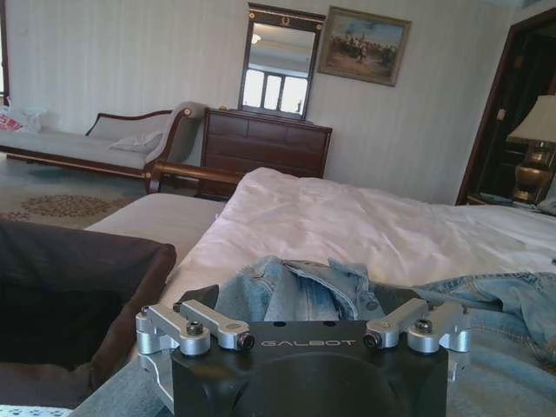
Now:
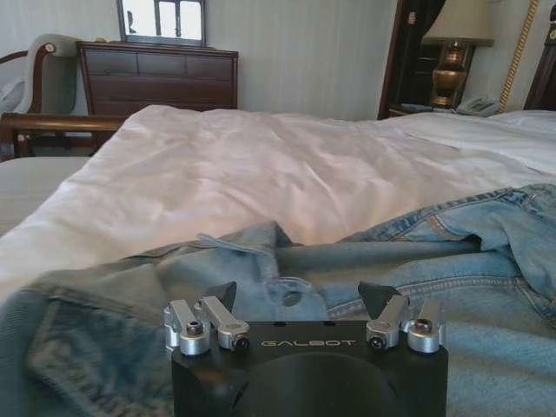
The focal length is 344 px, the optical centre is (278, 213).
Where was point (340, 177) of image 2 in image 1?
[409, 248]
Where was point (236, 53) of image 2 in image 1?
[330, 129]
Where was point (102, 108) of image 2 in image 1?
[213, 160]
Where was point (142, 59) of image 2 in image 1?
[252, 126]
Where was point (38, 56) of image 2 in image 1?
[177, 116]
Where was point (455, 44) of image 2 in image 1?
[541, 145]
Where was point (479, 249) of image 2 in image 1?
[501, 310]
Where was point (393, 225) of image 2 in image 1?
[442, 284]
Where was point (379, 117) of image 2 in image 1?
[457, 202]
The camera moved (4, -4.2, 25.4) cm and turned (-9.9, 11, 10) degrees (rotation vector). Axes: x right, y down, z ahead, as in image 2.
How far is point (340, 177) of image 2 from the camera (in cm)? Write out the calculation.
Match in image 1: (409, 248)
Lens distortion: small
Corrected for the turn = (409, 248) rotated by (9.9, -11, -10) degrees = (337, 172)
Shift in y = 172 - 177 = -5 px, too small to triangulate
Depth by eye ~ 69.2 cm
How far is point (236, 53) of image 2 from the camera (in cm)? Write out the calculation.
Match in image 1: (330, 129)
Lens distortion: small
Corrected for the turn = (330, 129) rotated by (9.9, -11, -10) degrees = (243, 61)
Shift in y = 61 - 53 = 8 px, too small to triangulate
Depth by eye ~ 269.9 cm
